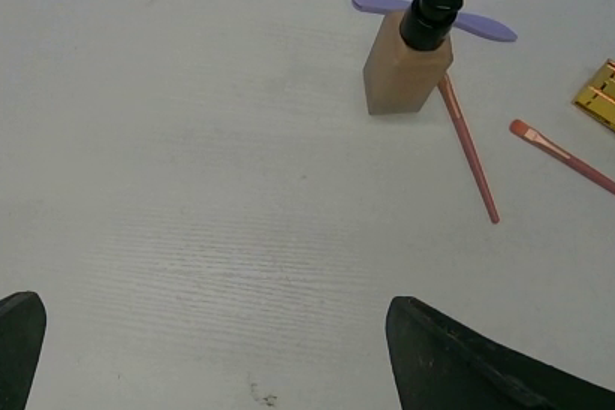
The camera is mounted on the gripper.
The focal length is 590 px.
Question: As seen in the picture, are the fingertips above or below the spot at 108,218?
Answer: The fingertips appear below the spot at 108,218 in the picture.

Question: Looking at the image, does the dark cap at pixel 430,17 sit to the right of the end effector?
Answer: Yes

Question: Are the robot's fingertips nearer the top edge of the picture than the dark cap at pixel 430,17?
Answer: No.

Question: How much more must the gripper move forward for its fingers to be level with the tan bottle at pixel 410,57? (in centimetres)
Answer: Still 17.3cm.

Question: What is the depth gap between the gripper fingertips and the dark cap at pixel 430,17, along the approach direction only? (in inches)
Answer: Estimated 6.5in.

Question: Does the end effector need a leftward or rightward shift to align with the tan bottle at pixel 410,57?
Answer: Right, judging by the image.

